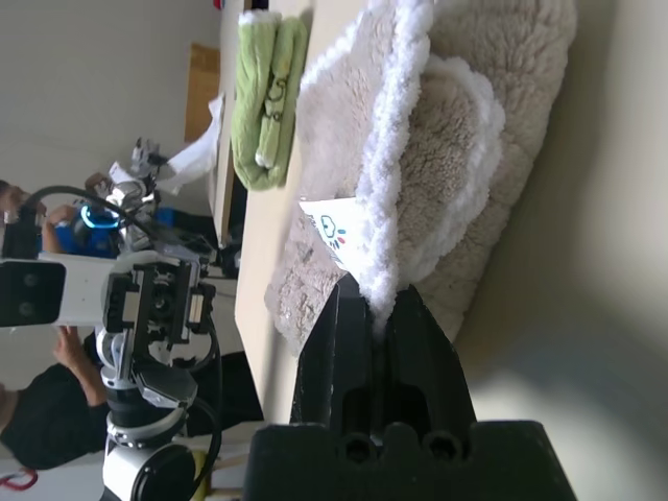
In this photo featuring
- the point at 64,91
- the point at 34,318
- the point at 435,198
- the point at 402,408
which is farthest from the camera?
the point at 64,91

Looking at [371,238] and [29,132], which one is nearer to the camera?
[371,238]

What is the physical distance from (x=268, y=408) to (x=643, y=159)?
40.0cm

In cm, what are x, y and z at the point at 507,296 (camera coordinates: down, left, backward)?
(1.4, -5.3, -12.0)

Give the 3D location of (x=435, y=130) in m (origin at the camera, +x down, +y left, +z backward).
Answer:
(-0.031, -0.028, -0.106)

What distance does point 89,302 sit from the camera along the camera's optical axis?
0.28 metres

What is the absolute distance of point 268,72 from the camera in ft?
1.31

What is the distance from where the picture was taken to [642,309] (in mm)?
84

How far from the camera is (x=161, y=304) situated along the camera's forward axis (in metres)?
0.28

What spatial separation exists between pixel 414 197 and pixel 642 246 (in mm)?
51

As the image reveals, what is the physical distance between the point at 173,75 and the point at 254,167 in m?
1.69

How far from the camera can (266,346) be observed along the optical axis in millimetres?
458

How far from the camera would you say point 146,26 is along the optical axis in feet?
5.83

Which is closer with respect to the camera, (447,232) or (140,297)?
(447,232)

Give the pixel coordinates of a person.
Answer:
(42,428)

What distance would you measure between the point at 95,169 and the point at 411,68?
212.2 cm

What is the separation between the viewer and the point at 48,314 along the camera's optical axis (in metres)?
0.26

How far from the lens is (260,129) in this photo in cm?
43.4
